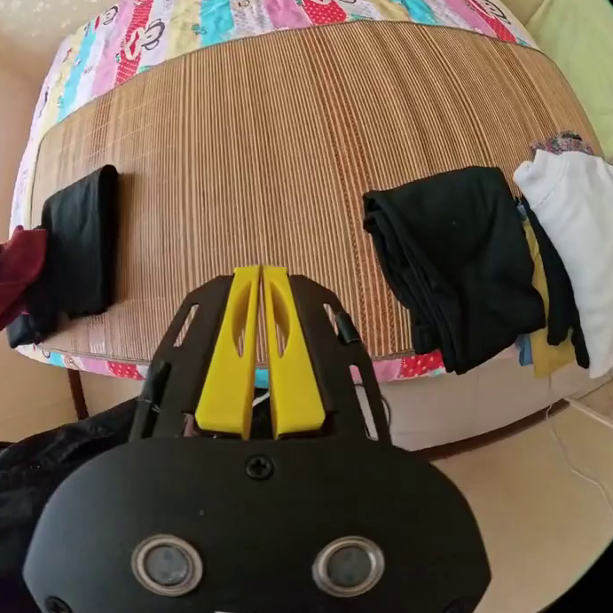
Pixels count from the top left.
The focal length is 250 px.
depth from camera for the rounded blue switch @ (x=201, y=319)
no rounded blue switch in this image
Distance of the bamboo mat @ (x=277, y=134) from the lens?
about 423 mm
